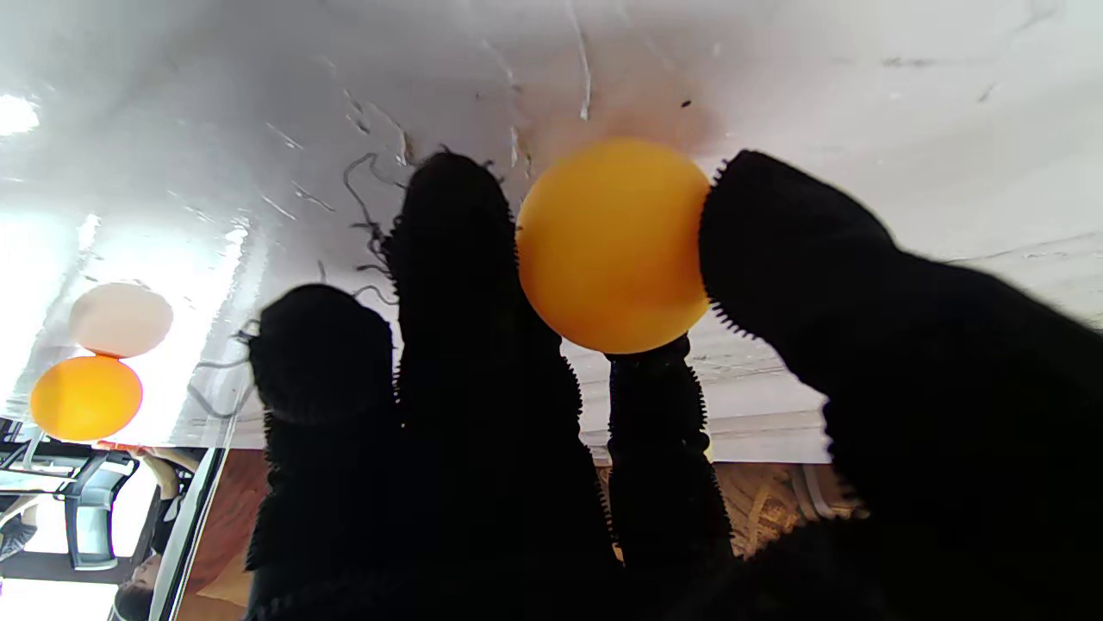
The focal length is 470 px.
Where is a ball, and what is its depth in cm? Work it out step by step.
Location: (86, 395)
Opposite edges: (80, 357), (92, 439)
Size in pixels = sqrt((92 - 80)^2 + (439 - 357)^2) = 83 px
Physical size: about 3.7 cm
Depth = focal length * physical size / size in pixels = 470 * 3.7 / 83 = 21.0 cm
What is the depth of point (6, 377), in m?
0.269
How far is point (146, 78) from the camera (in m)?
0.083
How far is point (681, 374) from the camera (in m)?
0.126
